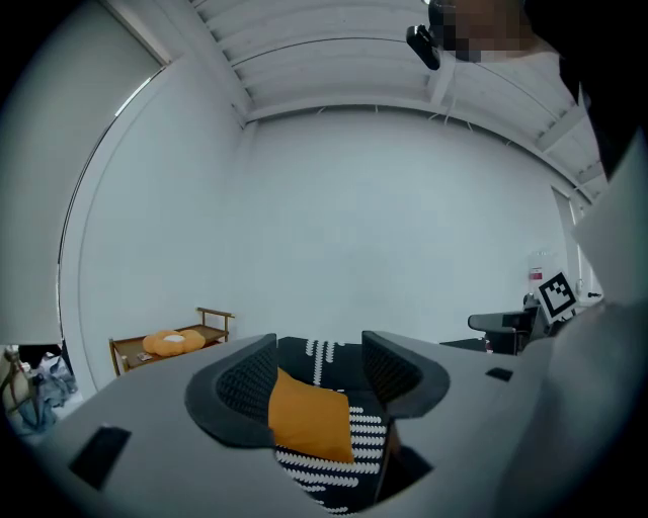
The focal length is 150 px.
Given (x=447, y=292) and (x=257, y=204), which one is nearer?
(x=447, y=292)

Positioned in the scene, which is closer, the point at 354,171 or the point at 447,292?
the point at 447,292

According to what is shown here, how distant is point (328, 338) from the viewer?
907 mm

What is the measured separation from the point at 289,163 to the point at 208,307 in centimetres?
132.7

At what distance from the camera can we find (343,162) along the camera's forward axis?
3.513ft

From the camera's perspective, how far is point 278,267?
102.3cm

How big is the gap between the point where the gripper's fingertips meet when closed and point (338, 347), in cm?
88.2

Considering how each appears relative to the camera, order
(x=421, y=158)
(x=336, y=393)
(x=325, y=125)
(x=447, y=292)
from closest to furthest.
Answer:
(x=336, y=393) < (x=447, y=292) < (x=421, y=158) < (x=325, y=125)

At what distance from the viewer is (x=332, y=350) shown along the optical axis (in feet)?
2.75

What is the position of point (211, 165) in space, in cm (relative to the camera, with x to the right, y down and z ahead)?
(-90.2, -77.0, 96.0)

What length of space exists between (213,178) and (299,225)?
842mm

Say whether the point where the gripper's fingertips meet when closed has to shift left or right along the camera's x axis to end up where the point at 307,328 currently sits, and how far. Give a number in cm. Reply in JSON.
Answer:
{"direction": "left", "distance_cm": 10.6}

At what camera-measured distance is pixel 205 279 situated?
0.98m

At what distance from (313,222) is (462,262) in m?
1.08

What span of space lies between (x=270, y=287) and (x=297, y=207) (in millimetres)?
598

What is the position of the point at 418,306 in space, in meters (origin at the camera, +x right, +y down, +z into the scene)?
(0.608, 0.291, 0.855)

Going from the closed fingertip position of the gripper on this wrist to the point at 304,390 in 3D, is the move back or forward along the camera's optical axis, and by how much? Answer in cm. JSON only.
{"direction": "forward", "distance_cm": 46.7}

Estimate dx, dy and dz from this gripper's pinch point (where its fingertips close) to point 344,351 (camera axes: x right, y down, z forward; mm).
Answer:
(125, 493, 718)

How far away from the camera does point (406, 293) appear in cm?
87.9

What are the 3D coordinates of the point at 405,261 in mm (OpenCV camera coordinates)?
(529, 9, 907)

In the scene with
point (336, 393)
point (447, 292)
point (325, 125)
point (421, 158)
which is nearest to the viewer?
point (336, 393)

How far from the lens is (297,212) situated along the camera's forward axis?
106.2cm

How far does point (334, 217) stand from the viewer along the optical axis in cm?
101.6

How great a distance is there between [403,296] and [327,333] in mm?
530

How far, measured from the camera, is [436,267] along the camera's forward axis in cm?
86.8

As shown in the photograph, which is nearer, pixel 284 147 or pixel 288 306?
pixel 288 306

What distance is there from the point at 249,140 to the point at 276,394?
1.97m
